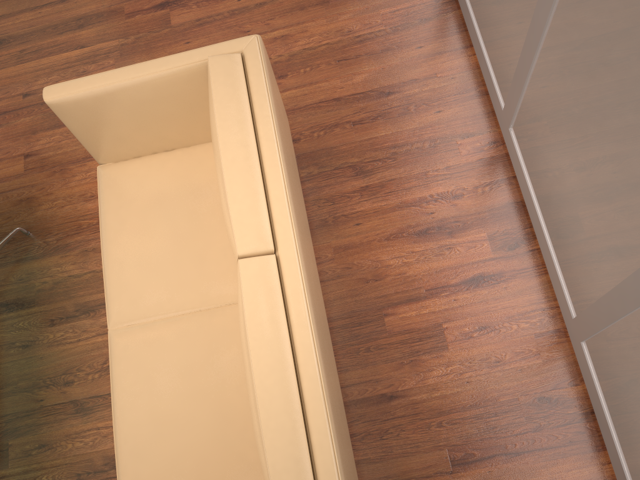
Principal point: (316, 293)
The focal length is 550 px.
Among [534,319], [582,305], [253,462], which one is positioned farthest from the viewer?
[534,319]

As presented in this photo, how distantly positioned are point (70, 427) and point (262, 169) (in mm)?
1555

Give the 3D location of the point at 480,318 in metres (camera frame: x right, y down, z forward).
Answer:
(0.72, 0.11, 2.43)

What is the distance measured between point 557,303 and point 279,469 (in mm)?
1506

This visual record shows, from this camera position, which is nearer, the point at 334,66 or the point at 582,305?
the point at 582,305

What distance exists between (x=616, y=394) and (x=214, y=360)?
1.49 meters

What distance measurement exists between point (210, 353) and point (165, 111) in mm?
986

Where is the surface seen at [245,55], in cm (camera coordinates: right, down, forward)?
(-26, -87, 202)

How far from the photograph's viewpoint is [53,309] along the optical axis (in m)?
2.72

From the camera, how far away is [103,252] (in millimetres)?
2304

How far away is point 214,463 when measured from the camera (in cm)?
200

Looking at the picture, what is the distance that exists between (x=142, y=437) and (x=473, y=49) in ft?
7.96

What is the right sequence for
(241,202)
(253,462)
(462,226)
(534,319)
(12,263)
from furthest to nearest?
(12,263) > (462,226) > (534,319) > (253,462) > (241,202)

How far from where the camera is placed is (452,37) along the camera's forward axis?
9.38 feet

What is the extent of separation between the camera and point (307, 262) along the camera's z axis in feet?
6.23

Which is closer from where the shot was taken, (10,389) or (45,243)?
(10,389)

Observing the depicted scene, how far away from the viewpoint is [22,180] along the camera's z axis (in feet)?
9.73

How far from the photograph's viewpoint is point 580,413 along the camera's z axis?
227 centimetres

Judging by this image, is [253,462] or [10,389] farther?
[10,389]

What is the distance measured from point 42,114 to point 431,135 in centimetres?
213

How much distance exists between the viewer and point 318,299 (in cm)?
205

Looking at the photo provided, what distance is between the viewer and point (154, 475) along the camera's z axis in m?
2.00

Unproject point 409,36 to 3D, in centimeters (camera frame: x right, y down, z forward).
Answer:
(49, -135, 290)
